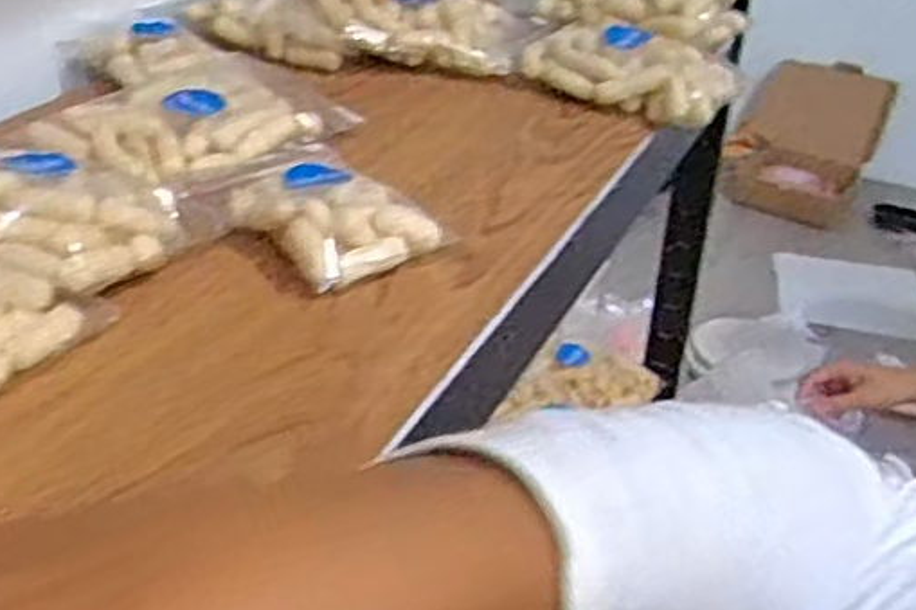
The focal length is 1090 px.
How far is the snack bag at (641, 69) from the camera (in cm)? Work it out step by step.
Edges: (528, 42), (728, 105)
Physical size ≈ 12.2 cm
Size in pixels = √((728 - 528)² + (105 - 42)²) = 210 px
Distance from the camera = focal length · physical size / size in pixels = 1090 · 12.2 / 210 = 63.3 cm
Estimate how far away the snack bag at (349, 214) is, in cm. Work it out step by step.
Edges: (224, 196), (447, 241)
Physical size ≈ 9.7 cm
Size in pixels = √((447 - 224)² + (241 - 196)²) = 227 px
Distance from the camera = focal length · physical size / size in pixels = 1090 · 9.7 / 227 = 46.6 cm
